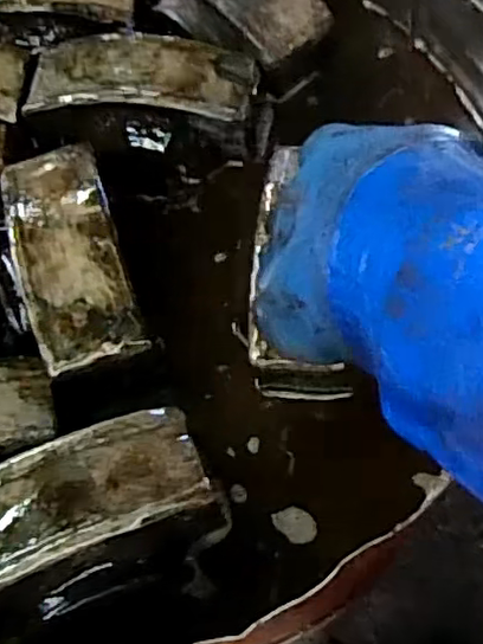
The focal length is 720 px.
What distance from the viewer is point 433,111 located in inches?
21.05

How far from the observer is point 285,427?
44.2 centimetres

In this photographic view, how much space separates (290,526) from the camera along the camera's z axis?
41.9 centimetres

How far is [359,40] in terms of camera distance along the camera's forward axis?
1.848ft

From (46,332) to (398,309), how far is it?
0.898 feet

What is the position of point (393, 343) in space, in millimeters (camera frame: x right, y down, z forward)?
(46, 7, 211)

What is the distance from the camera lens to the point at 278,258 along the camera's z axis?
0.29 meters

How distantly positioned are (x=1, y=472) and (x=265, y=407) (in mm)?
156

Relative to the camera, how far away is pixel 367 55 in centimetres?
56.0

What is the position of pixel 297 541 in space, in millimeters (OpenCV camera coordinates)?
(34, 128, 414)

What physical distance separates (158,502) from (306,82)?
33.9 cm

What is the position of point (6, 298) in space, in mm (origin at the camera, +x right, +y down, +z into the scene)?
(-146, -14, 469)

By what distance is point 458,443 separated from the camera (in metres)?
0.20

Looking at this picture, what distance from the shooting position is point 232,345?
1.559 ft

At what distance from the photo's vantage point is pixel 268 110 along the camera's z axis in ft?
1.77
